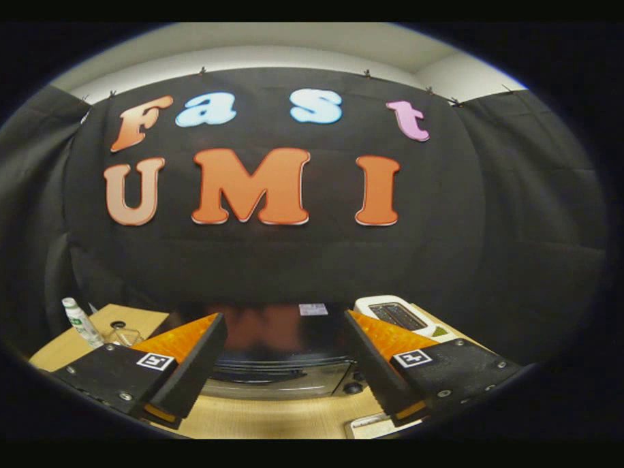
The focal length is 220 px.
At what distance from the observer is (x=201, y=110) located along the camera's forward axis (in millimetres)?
578

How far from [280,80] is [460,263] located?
1.081 metres

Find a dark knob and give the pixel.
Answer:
(352, 387)

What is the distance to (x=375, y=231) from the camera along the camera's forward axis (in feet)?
2.366

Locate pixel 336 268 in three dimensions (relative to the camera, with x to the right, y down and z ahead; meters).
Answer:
(0.081, 0.129, 0.719)

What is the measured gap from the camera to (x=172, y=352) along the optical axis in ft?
0.259

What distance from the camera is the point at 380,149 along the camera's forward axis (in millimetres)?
689

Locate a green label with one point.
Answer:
[82, 321]

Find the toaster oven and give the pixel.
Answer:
(282,357)

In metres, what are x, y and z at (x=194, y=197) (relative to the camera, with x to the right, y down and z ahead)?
(-0.361, -0.135, 0.617)

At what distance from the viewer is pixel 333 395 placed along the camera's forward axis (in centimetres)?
32.3

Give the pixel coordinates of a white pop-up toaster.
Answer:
[396,314]

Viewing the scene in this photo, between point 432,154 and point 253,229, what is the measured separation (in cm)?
73.2

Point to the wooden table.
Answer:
(265, 418)

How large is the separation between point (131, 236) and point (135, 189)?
19.5cm

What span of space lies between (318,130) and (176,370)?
2.417ft

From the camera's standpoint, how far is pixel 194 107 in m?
0.572

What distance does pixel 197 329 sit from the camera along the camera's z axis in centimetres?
11.2

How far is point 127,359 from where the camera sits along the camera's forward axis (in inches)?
2.14
